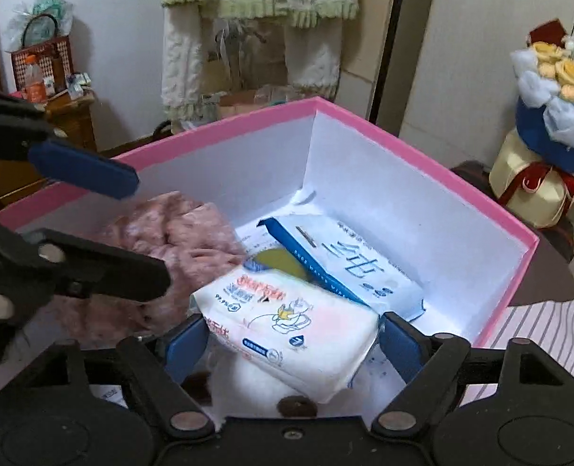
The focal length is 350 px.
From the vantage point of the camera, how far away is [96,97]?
122.0 centimetres

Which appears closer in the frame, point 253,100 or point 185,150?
point 185,150

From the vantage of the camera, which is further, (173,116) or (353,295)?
(173,116)

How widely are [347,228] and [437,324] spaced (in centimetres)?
11.1

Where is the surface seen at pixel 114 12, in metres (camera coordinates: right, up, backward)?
(-0.666, 0.856, -1.042)

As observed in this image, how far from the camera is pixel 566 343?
24.1 centimetres

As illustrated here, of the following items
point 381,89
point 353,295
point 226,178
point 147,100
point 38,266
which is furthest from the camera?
point 147,100

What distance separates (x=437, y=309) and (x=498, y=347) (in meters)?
0.07

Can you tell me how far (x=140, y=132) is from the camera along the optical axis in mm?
1475

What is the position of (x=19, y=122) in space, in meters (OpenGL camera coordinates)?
(-0.119, 0.050, -0.117)

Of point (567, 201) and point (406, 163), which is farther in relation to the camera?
point (567, 201)

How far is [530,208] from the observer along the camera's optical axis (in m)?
0.57

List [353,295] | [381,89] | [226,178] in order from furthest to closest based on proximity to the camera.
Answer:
[381,89], [226,178], [353,295]

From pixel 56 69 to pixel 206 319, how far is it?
3.885 ft

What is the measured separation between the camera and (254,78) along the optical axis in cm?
136.8

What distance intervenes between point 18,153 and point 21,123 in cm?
1.3

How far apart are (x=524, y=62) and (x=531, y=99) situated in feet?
0.23

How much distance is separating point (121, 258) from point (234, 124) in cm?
15.6

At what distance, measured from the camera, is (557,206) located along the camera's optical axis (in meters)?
0.53

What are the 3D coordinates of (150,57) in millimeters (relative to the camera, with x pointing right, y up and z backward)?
(-577, 745, -1277)

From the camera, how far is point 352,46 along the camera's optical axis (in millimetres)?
1032

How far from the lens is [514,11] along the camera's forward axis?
1.819ft

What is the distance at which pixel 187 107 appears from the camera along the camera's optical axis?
3.030 ft
